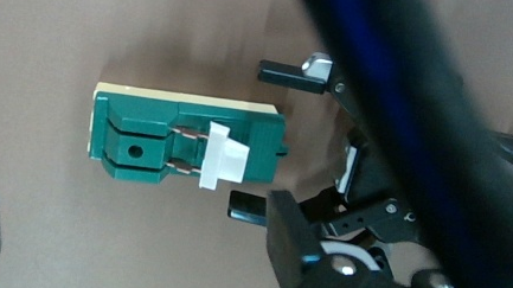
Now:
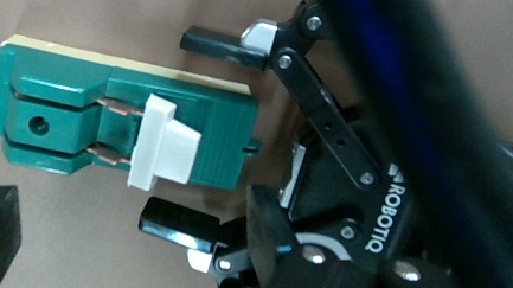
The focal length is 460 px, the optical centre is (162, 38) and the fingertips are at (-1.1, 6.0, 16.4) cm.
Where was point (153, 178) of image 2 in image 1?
[217, 180]
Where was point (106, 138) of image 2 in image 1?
[178, 154]
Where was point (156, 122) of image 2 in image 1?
[218, 142]
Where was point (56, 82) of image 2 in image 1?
[146, 119]
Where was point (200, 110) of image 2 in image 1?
[245, 130]
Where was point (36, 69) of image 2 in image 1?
[129, 110]
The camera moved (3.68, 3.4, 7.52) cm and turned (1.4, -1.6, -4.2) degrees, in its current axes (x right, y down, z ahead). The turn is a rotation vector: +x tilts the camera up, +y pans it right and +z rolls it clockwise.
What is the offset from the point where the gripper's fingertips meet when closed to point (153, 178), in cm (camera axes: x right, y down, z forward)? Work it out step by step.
Match in image 1: (217, 180)
Lens distortion: small
With the camera's turn undone = (217, 180) rotated by (-1.4, 1.6, 4.2) degrees = (219, 197)
Shift in x = 219 − 153 = 66 px
Pixels from centre = 219 − 162 = 57 px
Depth = (focal length × move right − pixels from centre × move ahead) ÷ shift = (460 × 3.68 − 57 × 7.52) ÷ 66 = (1692.8 − 428.64) ÷ 66 = 1264.16 ÷ 66 = 19.2 cm
Right of the camera = (x − centre x) × depth ÷ focal length = (153 − 162) × 19.2 ÷ 460 = -0.4 cm
Down from the camera = (y − centre y) × depth ÷ focal length = (178 − 38) × 19.2 ÷ 460 = 5.8 cm
From the fingertips = (right, down, depth) − fingertips = (-0.4, 5.8, 19.2) − (-1.1, 6.0, 16.4) = (0.7, -0.2, 2.8) cm
Between the fingers? no
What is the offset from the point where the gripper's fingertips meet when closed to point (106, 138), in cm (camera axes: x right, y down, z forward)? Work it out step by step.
Match in image 1: (178, 154)
Lens distortion: small
With the camera's turn undone = (178, 154) rotated by (-1.4, 1.6, 4.2) degrees = (182, 168)
Shift in x = 182 − 106 = 76 px
Pixels from centre = 182 − 162 = 20 px
Depth = (focal length × move right − pixels from centre × move ahead) ÷ shift = (460 × 3.68 − 20 × 7.52) ÷ 76 = (1692.8 − 150.4) ÷ 76 = 1542.4 ÷ 76 = 20.3 cm
Right of the camera = (x − centre x) × depth ÷ focal length = (106 − 162) × 20.3 ÷ 460 = -2.5 cm
Down from the camera = (y − centre y) × depth ÷ focal length = (138 − 38) × 20.3 ÷ 460 = 4.4 cm
From the fingertips = (right, down, depth) − fingertips = (-2.5, 4.4, 20.3) − (-1.1, 6.0, 16.4) = (-1.4, -1.6, 3.9) cm
Between the fingers? no
